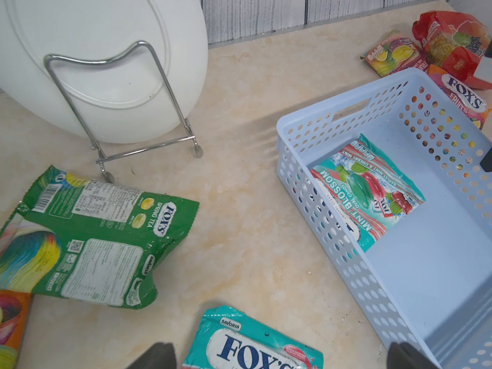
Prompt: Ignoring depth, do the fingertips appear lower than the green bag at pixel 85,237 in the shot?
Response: yes

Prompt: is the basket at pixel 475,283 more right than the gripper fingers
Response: yes

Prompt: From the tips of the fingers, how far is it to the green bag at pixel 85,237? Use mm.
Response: 252 mm

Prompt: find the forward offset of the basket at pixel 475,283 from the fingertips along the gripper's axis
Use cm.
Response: 17.7 cm

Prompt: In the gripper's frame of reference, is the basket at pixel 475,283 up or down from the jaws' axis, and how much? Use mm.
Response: down by 126 mm

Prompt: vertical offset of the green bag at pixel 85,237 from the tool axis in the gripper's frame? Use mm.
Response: down by 40 mm

